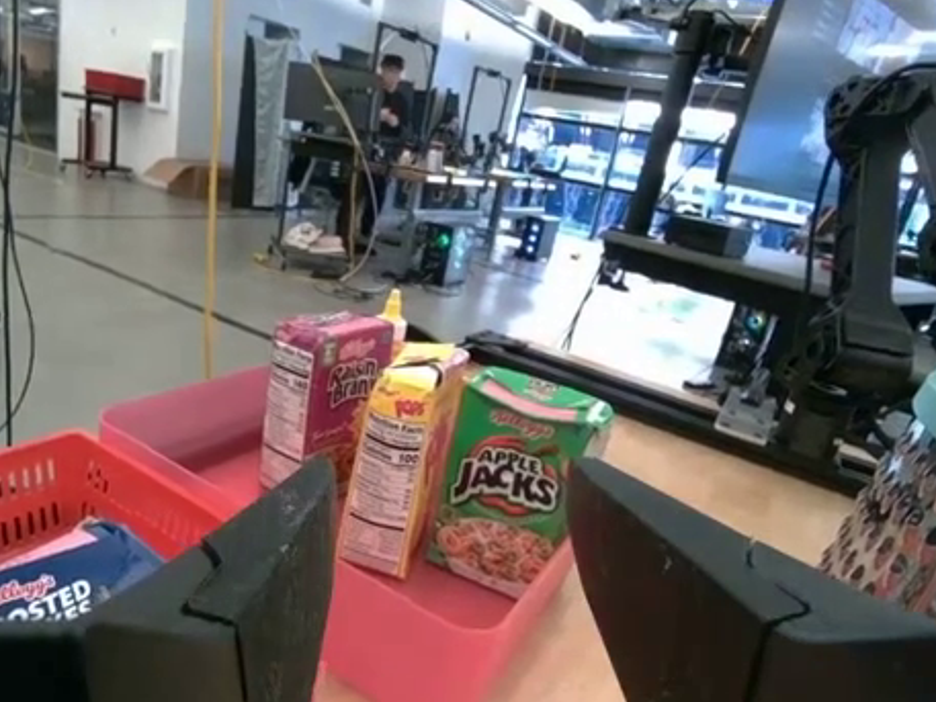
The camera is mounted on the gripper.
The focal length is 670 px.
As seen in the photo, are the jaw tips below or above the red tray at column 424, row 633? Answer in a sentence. In the photo, the jaw tips are above the red tray at column 424, row 633.
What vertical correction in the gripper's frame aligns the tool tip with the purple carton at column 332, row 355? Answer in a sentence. The TCP, moving up or down in the end effector's frame to center on the purple carton at column 332, row 355, needs to go 7.5 centimetres down.
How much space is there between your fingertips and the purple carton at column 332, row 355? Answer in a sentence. It measures 29.2 centimetres.
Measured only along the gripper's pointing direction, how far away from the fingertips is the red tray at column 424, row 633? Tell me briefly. Roughly 11.6 centimetres.
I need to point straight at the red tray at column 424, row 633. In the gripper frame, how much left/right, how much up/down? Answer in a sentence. In the tool frame, pointing the fingers straight at the red tray at column 424, row 633 calls for a shift of 0.5 centimetres to the right and 13.7 centimetres down.
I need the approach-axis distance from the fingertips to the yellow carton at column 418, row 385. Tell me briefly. The yellow carton at column 418, row 385: 21.7 centimetres.
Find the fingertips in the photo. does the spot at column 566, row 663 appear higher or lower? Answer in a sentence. In the photo, the spot at column 566, row 663 appears lower than the fingertips.
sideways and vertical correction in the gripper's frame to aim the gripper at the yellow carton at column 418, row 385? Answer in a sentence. Go 0.5 centimetres to the right and 7.0 centimetres down.
